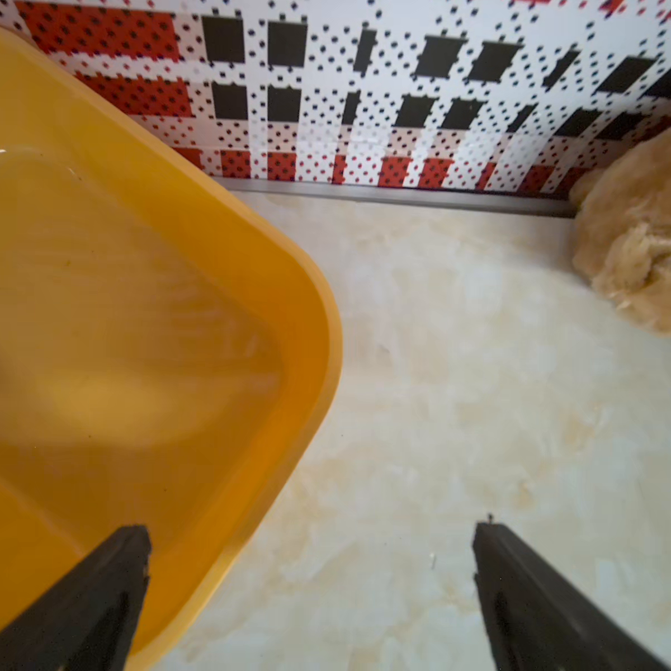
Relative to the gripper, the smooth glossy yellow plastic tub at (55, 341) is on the left.
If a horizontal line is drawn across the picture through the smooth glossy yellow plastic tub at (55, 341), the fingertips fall below it.
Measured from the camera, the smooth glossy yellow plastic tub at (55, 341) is 0.196 meters away.
